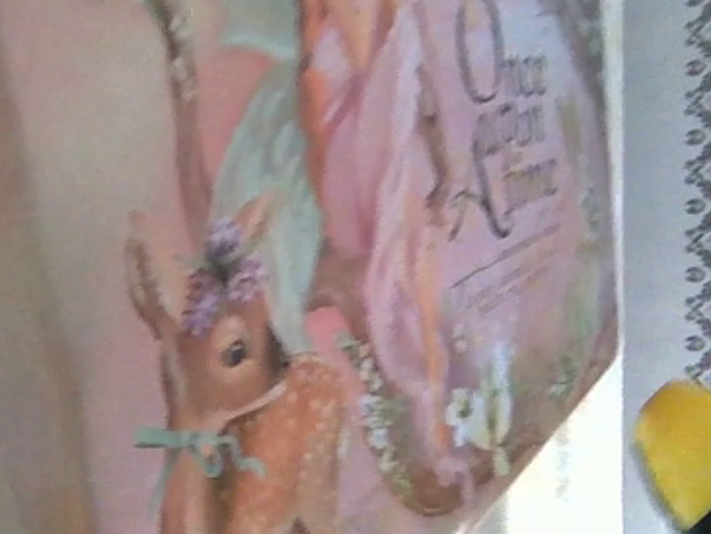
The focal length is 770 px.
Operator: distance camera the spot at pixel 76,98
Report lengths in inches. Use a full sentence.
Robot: Along the camera's viewing axis, the spot at pixel 76,98 is 3.2 in out.
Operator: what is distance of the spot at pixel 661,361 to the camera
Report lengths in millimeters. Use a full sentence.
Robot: The camera is separated from the spot at pixel 661,361 by 729 mm.
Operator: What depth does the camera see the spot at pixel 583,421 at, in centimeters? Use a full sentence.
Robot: Along the camera's viewing axis, the spot at pixel 583,421 is 57.3 cm out.
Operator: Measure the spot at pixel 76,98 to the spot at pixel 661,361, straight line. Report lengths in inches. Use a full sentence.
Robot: The estimated distance from the spot at pixel 661,361 to the spot at pixel 76,98 is 28.4 in.
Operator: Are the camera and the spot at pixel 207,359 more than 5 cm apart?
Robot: Yes.
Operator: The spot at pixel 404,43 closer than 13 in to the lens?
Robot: Yes.
